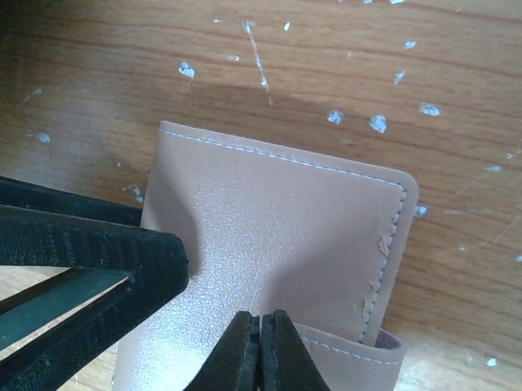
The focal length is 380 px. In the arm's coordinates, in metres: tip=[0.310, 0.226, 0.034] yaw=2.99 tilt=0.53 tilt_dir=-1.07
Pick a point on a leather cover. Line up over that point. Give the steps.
Leather cover: pixel (299, 231)
Spot straight below the gripper: (291, 295)
Error right in the image: about 0.008 m
Error up in the image: about 0.023 m
Image right, in the arm's axes = (cos(yaw), sin(yaw)) = (cos(2.99), sin(2.99)) = (-0.989, 0.151)
Image up, in the arm's axes = (-sin(yaw), cos(yaw)) = (-0.151, -0.989)
Move = error right * image right + error up * image up = 0.008 * (-0.989, 0.151) + 0.023 * (-0.151, -0.989) = (-0.011, -0.022) m
New position = tip + move = (0.310, 0.226) + (-0.011, -0.022) = (0.299, 0.204) m
Distance to move = sqrt((-0.011)^2 + (-0.022)^2) = 0.025 m
Lined up to begin with (within 0.02 m)? 0.025 >= 0.02, so no
